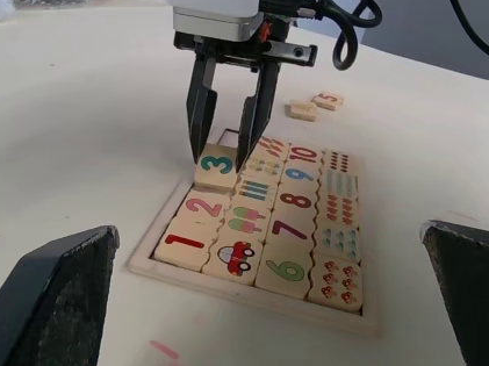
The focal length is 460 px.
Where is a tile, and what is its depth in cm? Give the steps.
Position in the image: (283, 266)
Endpoints: (261, 263), (308, 276)
Size in the image = √((308 − 261)² + (276 − 263)²) = 49 px
Actual size ≈ 2.8 cm
Depth = focal length × actual size ÷ size in the image = 460 × 2.8 ÷ 49 = 26.3 cm
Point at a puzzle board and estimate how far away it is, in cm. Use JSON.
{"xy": [266, 237], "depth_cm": 28.5}
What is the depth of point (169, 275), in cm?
24.9
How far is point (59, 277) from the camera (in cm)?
7.2
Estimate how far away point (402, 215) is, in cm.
33.6
